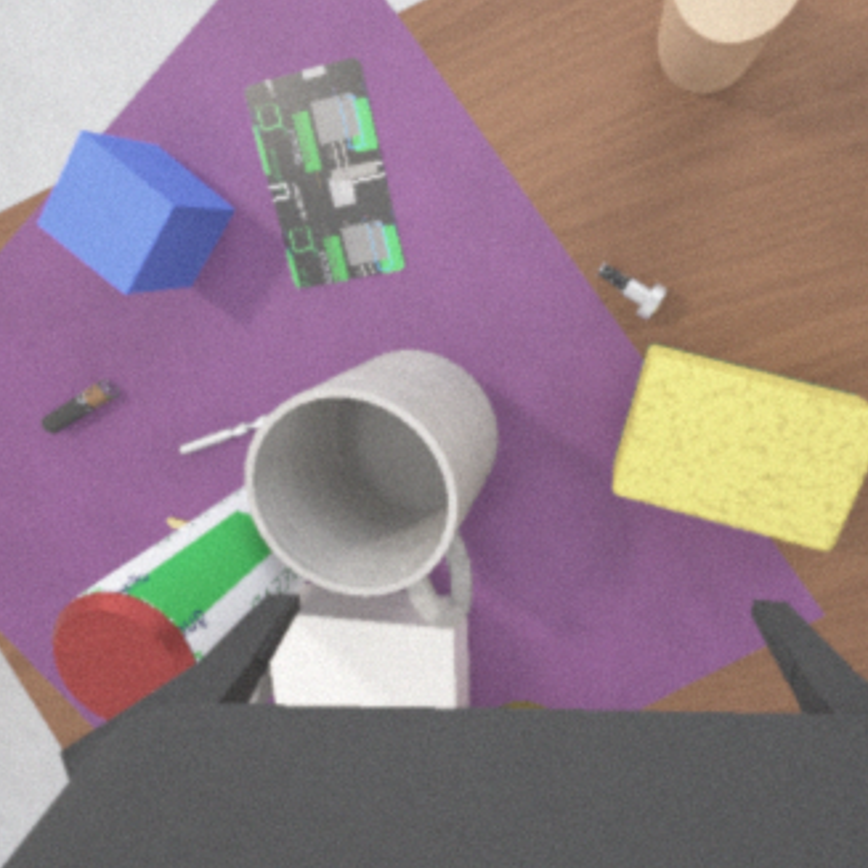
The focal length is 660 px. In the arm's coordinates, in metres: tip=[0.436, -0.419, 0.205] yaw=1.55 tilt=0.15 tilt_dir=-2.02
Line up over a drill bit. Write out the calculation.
Drill bit: at (218, 436)
Where the gripper would land: (573, 416)
Offset right in the image ≈ -0.178 m
Offset up in the image ≈ -0.016 m
Image right, in the arm's axes = (cos(yaw), sin(yaw)) = (cos(1.55), sin(1.55)) = (0.021, 1.000)
Image up, in the arm's axes = (-sin(yaw), cos(yaw)) = (-1.000, 0.021)
Move = offset right · image right + offset up · image up = -0.178 · (0.021, 1.000) + (-0.016) · (-1.000, 0.021) = (0.012, -0.178) m
Target = tip + move = (0.436, -0.419) + (0.012, -0.178) = (0.448, -0.597) m
Length of the move = √(0.012² + (-0.178)²) = 0.178 m
Already lined up (within 0.02 m)? 0.178 ≥ 0.02, so no
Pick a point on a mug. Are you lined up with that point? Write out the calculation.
Mug: at (375, 479)
Where the gripper would land: (573, 416)
Offset right in the image ≈ -0.096 m
Offset up in the image ≈ -0.034 m
Image right, in the arm's axes = (cos(yaw), sin(yaw)) = (cos(1.55), sin(1.55)) = (0.021, 1.000)
Image up, in the arm's axes = (-sin(yaw), cos(yaw)) = (-1.000, 0.021)
Move = offset right · image right + offset up · image up = -0.096 · (0.021, 1.000) + (-0.034) · (-1.000, 0.021) = (0.032, -0.097) m
Target = tip + move = (0.436, -0.419) + (0.032, -0.097) = (0.468, -0.516) m
Length of the move = √(0.032² + (-0.097)²) = 0.102 m
Lined up (within 0.02 m)? 0.102 ≥ 0.02, so no
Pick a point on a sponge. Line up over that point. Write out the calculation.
Sponge: at (744, 447)
Where the gripper would land: (573, 416)
Offset right in the image ≈ 0.070 m
Offset up in the image ≈ 0.000 m
Image right, in the arm's axes = (cos(yaw), sin(yaw)) = (cos(1.55), sin(1.55)) = (0.021, 1.000)
Image up, in the arm's axes = (-sin(yaw), cos(yaw)) = (-1.000, 0.021)
Move = offset right · image right + offset up · image up = 0.070 · (0.021, 1.000) + 0.000 · (-1.000, 0.021) = (0.001, 0.070) m
Target = tip + move = (0.436, -0.419) + (0.001, 0.070) = (0.437, -0.349) m
Length of the move = √(0.001² + 0.070²) = 0.070 m
Already lined up (within 0.02 m)? 0.070 ≥ 0.02, so no
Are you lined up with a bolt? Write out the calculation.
Bolt: at (635, 290)
Where the gripper would land: (573, 416)
Offset right in the image ≈ 0.025 m
Offset up in the image ≈ 0.059 m
Image right, in the arm's axes = (cos(yaw), sin(yaw)) = (cos(1.55), sin(1.55)) = (0.021, 1.000)
Image up, in the arm's axes = (-sin(yaw), cos(yaw)) = (-1.000, 0.021)
Move = offset right · image right + offset up · image up = 0.025 · (0.021, 1.000) + 0.059 · (-1.000, 0.021) = (-0.058, 0.026) m
Target = tip + move = (0.436, -0.419) + (-0.058, 0.026) = (0.378, -0.393) m
Length of the move = √((-0.058)² + 0.026²) = 0.064 m
Lined up (within 0.02 m)? 0.064 ≥ 0.02, so no
